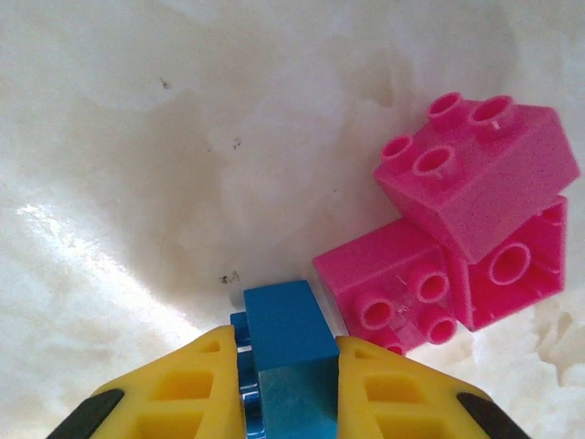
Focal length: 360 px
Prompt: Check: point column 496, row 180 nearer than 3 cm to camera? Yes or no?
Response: no

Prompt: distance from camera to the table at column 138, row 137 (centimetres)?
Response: 8.4 cm.

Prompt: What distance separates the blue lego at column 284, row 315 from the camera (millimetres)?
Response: 92 mm or so.

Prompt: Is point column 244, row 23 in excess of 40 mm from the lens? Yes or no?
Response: yes

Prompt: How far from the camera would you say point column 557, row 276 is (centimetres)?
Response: It's about 10.2 cm away.

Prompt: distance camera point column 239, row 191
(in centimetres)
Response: Estimated at 9.5 cm.

